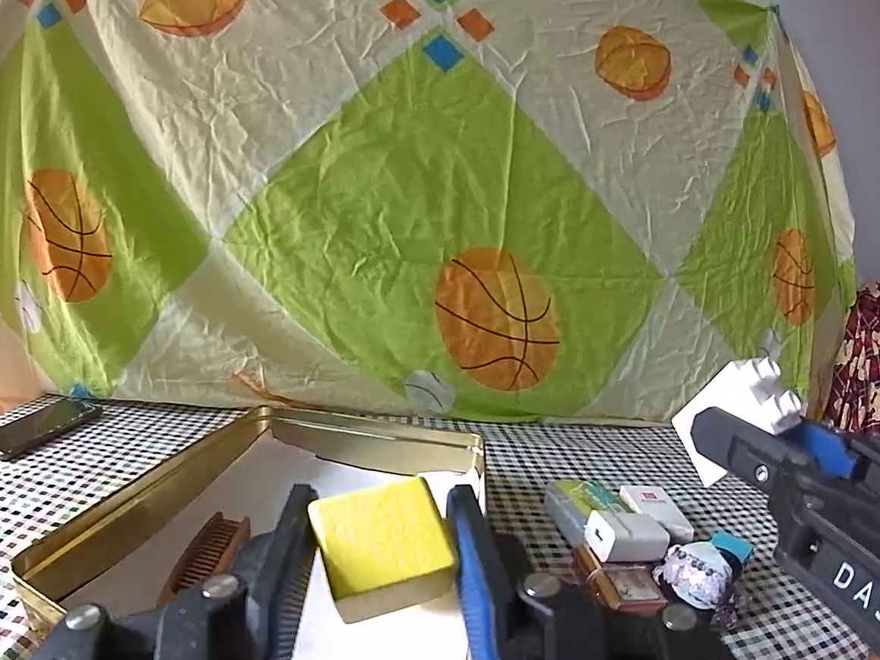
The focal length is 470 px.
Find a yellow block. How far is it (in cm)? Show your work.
Pixel: (384, 541)
Edges: (324, 564), (446, 529)
Size in pixels = √((446 − 324)² + (564 − 529)²) = 127 px
Physical size ≈ 2.8 cm
Distance = focal length × physical size ÷ size in pixels = 470 × 2.8 ÷ 127 = 10.4 cm
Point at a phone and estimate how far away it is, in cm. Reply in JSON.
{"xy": [42, 424], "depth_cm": 39.9}
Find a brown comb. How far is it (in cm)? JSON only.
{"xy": [210, 555], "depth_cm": 23.0}
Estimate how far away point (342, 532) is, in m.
0.100
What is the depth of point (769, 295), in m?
0.529
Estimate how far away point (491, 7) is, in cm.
41.9
